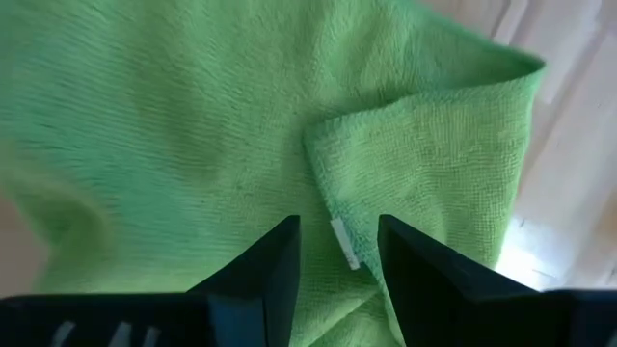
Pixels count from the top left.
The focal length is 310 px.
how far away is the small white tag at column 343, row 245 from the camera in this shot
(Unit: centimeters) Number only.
14.0
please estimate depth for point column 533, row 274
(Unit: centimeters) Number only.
19.4
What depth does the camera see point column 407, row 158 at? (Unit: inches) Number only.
5.6
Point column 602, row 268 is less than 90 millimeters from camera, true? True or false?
false
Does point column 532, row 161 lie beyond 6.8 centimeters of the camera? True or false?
true
